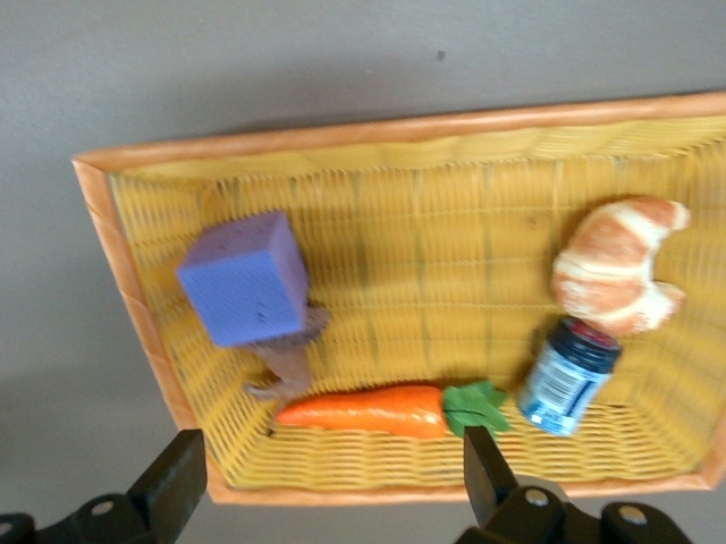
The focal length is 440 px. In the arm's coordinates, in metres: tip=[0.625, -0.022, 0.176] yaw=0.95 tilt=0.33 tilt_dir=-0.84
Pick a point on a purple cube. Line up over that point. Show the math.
Purple cube: at (243, 274)
Spot straight below the gripper: (364, 256)
Gap right in the image ≈ -0.067 m
Gap up in the image ≈ 0.015 m, ignoring height (the point only appears below the landing spot because of the viewpoint)
Image right, in the arm's axes = (cos(yaw), sin(yaw)) = (cos(0.95), sin(0.95)) = (0.582, 0.813)
Image up, in the arm's axes = (-sin(yaw), cos(yaw)) = (-0.813, 0.582)
Move = gap right · image right + gap up · image up = -0.067 · (0.582, 0.813) + 0.015 · (-0.813, 0.582) = (-0.051, -0.046) m
Goal = tip + move = (0.625, -0.022) + (-0.051, -0.046) = (0.574, -0.068) m
Distance to move = √((-0.051)² + (-0.046)²) = 0.069 m
Lined up already (within 0.02 m)? 0.069 ≥ 0.02, so no
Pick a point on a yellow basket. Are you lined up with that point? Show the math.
Yellow basket: at (432, 221)
Spot straight below the gripper: (364, 256)
Gap right in the image ≈ 0.048 m
Gap up in the image ≈ 0.026 m
Image right, in the arm's axes = (cos(yaw), sin(yaw)) = (cos(0.95), sin(0.95)) = (0.582, 0.813)
Image up, in the arm's axes = (-sin(yaw), cos(yaw)) = (-0.813, 0.582)
Move = gap right · image right + gap up · image up = 0.048 · (0.582, 0.813) + 0.026 · (-0.813, 0.582) = (0.007, 0.054) m
Goal = tip + move = (0.625, -0.022) + (0.007, 0.054) = (0.632, 0.032) m
Distance to move = √(0.007² + 0.054²) = 0.054 m
Lined up (within 0.02 m)? 0.054 ≥ 0.02, so no
